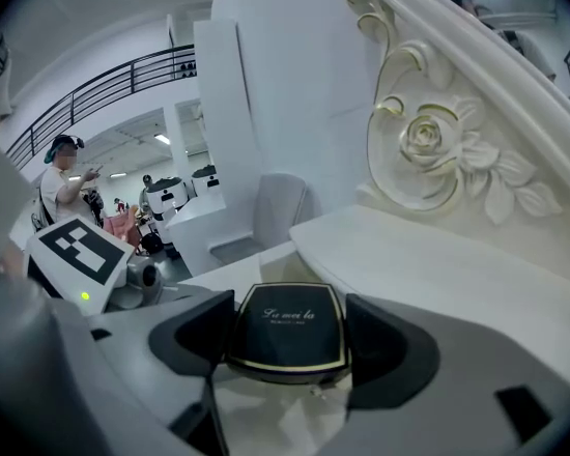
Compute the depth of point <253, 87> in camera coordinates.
~56.8 cm.
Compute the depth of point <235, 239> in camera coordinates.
~89.7 cm.
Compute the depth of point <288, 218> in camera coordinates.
~49.1 cm.
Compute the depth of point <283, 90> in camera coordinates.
~37.8 cm.
